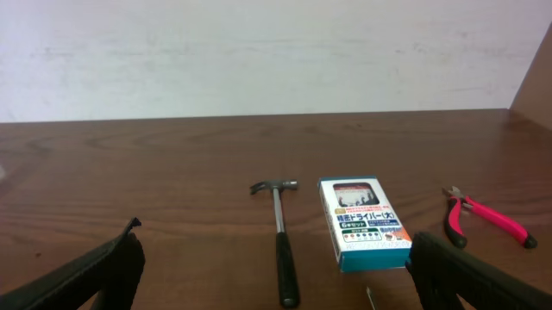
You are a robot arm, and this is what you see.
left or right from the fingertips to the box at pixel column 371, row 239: right
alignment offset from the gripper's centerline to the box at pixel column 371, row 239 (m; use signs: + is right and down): 0.10, 0.13
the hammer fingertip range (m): 0.18
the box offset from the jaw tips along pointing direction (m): 0.15
